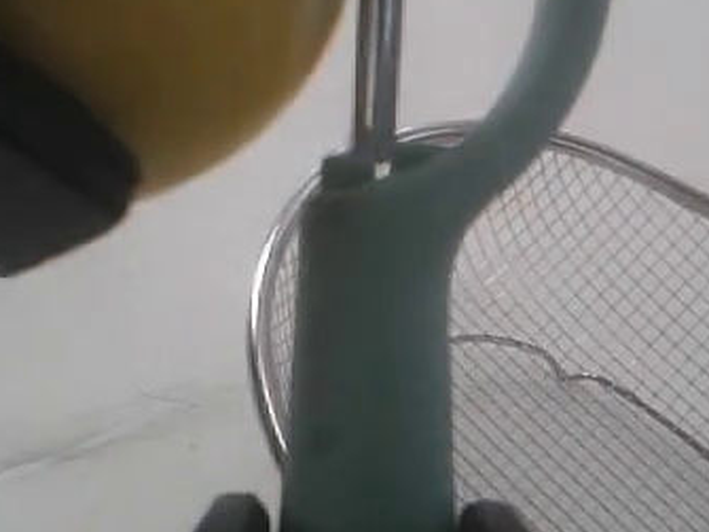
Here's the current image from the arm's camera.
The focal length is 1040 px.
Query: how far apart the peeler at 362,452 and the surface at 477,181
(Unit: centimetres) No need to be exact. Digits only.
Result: 3
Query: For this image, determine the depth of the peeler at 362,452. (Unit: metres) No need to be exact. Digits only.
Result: 0.10
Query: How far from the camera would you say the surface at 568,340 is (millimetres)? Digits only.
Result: 395
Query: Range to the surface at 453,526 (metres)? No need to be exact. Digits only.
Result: 0.11
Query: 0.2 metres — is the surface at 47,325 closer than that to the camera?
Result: no
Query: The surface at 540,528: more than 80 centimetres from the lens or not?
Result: no
